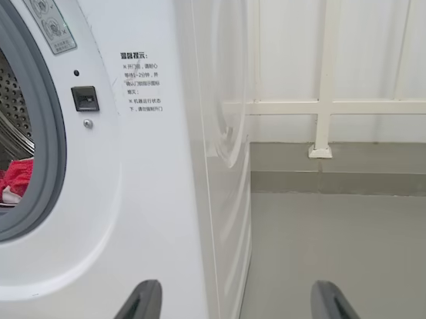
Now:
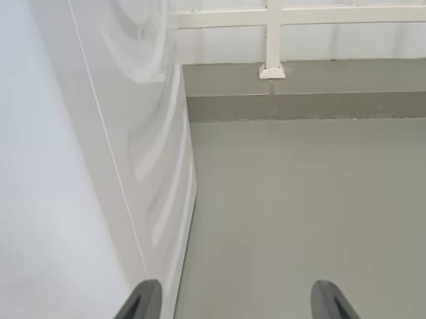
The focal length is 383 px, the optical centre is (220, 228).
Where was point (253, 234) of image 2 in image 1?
[302, 294]
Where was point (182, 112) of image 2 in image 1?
[247, 185]
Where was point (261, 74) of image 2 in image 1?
[310, 153]
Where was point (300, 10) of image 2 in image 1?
[347, 102]
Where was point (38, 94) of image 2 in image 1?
[179, 181]
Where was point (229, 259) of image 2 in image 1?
[281, 315]
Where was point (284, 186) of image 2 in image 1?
[331, 253]
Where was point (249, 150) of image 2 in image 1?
[299, 219]
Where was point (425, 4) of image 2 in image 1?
out of view
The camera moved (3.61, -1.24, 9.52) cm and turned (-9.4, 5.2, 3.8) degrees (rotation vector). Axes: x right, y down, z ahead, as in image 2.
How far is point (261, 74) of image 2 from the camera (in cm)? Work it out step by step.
Match in image 1: (310, 153)
Lens distortion: small
Corrected for the turn = (310, 153) rotated by (9.4, -5.2, -3.8) degrees = (270, 82)
Parallax in x = 270 − 261 = 9 px, too small to triangulate
Depth by eye ≈ 95.2 cm
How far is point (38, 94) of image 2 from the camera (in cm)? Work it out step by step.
Match in image 1: (179, 181)
Lens distortion: small
Corrected for the turn = (179, 181) rotated by (9.4, -5.2, -3.8) degrees = (136, 118)
Parallax in x = 136 − 38 = 98 px
Pixels from centre = 136 − 220 = -84 px
Depth = (focal length × move right − pixels from centre × move ahead) ÷ parallax = (383 × 3.61 − (-84) × 9.52) ÷ 98 = (1382.63 − (-799.68)) ÷ 98 = 2182.31 ÷ 98 = 22.3 cm
